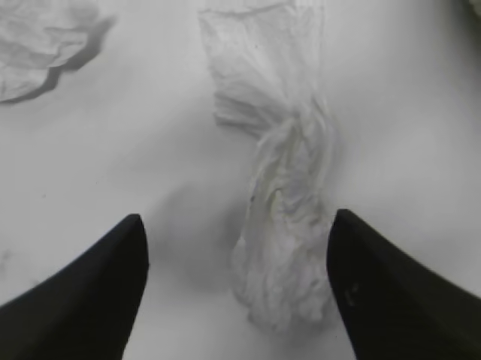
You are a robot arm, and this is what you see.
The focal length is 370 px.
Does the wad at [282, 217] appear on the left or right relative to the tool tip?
right
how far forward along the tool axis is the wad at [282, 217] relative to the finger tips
2.5 cm
